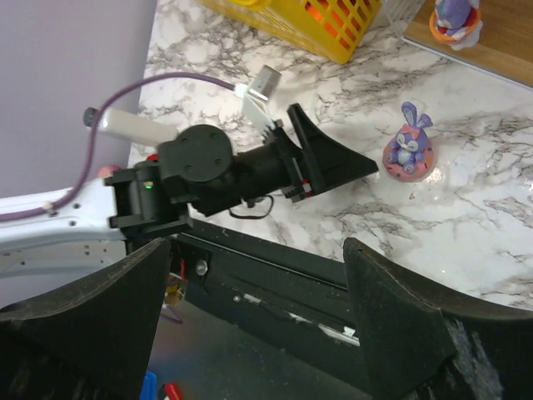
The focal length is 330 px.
**How far in front of the tool tip does the purple bunny near (410, 145) sit along the gripper's axis, ignoring sideways offset?**
22.1 centimeters

**How far do I need to slide sideways to line up with the wooden board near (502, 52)?**
27.5 centimeters to the right

**is the purple bunny near (410, 145) more right than the gripper fingers
(Y/N)**
Y

**What is the depth gap between the gripper fingertips and the wooden board, along the approach direction only?**
28.5 centimeters

